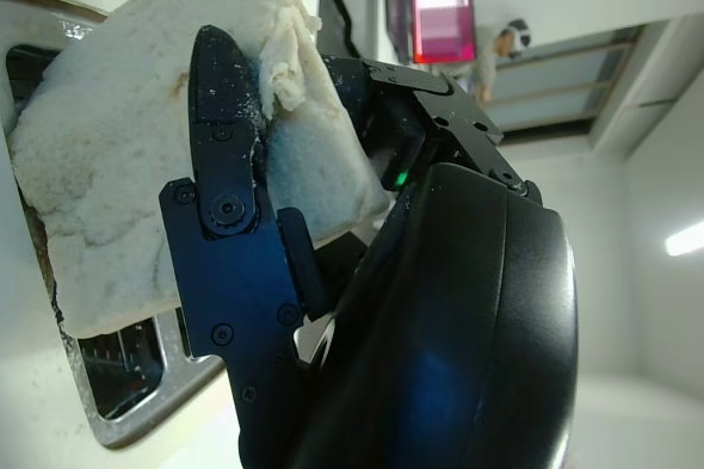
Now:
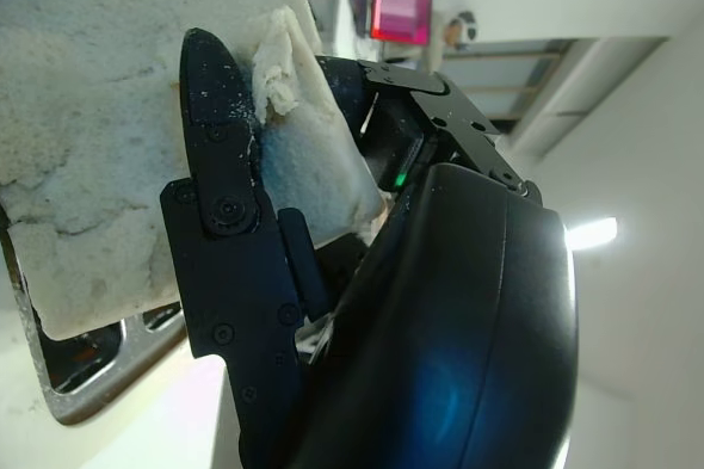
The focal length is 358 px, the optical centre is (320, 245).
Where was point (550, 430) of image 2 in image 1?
on the gripper
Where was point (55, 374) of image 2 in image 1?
[104, 402]
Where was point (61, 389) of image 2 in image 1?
[109, 417]
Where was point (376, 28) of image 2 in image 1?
[419, 53]
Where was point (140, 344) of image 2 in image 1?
[181, 375]
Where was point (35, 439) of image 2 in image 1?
[82, 461]
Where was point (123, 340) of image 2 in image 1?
[165, 370]
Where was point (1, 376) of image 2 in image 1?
[51, 402]
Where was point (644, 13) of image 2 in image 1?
out of view
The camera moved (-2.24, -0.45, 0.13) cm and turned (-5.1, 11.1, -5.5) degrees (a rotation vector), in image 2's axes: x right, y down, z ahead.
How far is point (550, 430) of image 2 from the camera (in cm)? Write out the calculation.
Same point in image 1: it moves with the camera, so can't triangulate
Estimated depth ≈ 5.7 cm
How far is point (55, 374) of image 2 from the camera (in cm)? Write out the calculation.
Same point in image 1: (104, 402)
Lens distortion: small
With the camera's turn undone = (104, 402) rotated by (5.1, -11.1, 5.5) degrees = (-10, 359)
Parallax in x = -10 − 55 = -65 px
Pixels from centre = -10 − 320 = -330 px
Depth = (focal length × move right − pixels from centre × move ahead) / parallax = (358 × (-2.24) − (-330) × 0.13) / (-65) = (-801.92 − (-42.9)) / (-65) = -759.02 / (-65) = 11.7 cm
